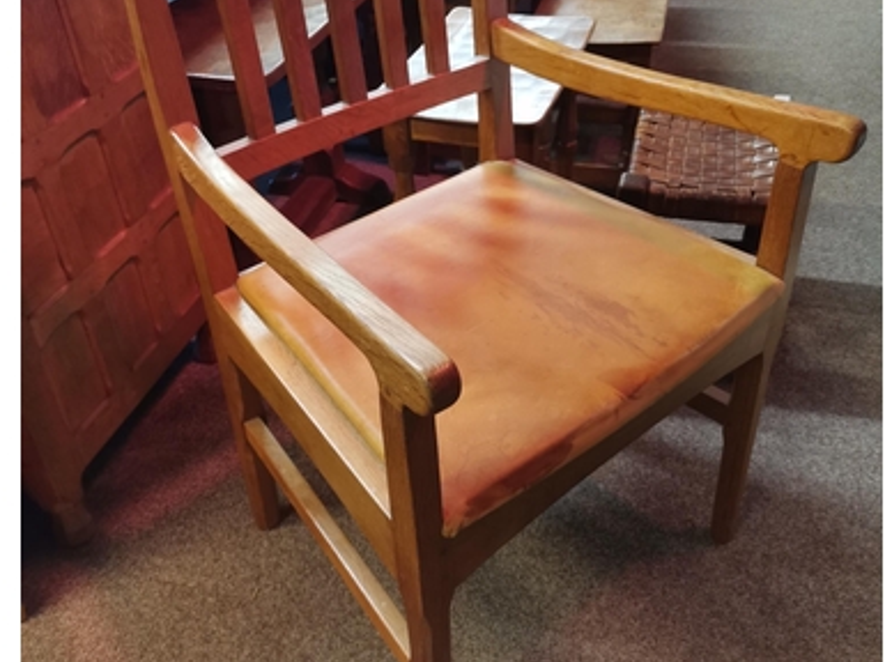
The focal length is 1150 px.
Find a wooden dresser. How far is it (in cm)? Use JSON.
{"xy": [86, 196], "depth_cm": 168.0}
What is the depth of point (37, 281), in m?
1.590
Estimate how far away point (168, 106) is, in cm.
138.0
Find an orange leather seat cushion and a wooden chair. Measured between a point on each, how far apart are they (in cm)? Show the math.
Orange leather seat cushion: at (525, 320), depth ≈ 138.5 cm
Wooden chair: at (449, 272), depth ≈ 147.1 cm
Offset in the image plane ≈ 10.9 cm
Depth offset = 147.1 - 138.5 = 8.6 cm
Distance = √(offset in the image plane² + depth offset²) = √(10.9² + 8.6²) = 13.9 cm
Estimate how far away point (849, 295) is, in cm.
228.7
